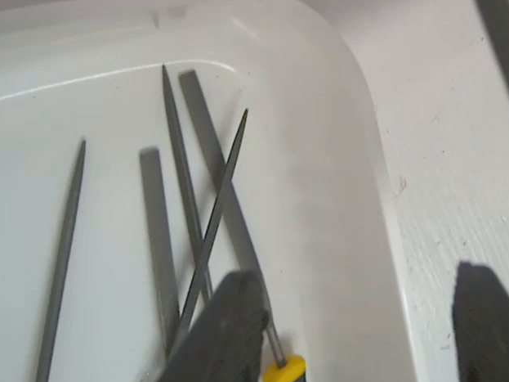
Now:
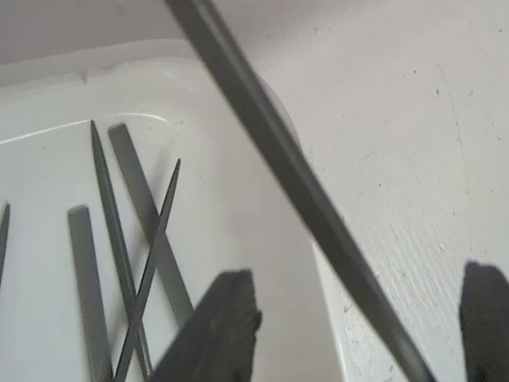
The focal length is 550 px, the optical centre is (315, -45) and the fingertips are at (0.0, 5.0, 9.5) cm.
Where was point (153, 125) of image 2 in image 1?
[221, 74]
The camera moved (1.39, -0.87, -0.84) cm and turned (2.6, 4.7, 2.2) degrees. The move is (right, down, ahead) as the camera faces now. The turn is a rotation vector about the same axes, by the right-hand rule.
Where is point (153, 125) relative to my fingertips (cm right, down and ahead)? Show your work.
In image 1: (221, 74)
Lens distortion: small
With the camera's turn undone = (221, 74) rotated by (-2.6, -4.7, -2.2) degrees = (178, 107)
Disparity in x = 178 - 153 = 25 px
Pixels from centre = 178 - 315 = -137 px
Depth = (focal length * move right - pixels from centre * move ahead) / disparity = (550 * 1.39 - (-137) * (-0.84)) / 25 = (764.5 - 115.08) / 25 = 649.42 / 25 = 26.0 cm
Right of the camera ≈ -7.7 cm
Down from the camera ≈ 7.5 cm
Offset = (right, down, depth) - fingertips = (-7.7, 7.5, 26.0) - (0.0, 5.0, 9.5) = (-7.7, 2.5, 16.5) cm
Between the fingers? no
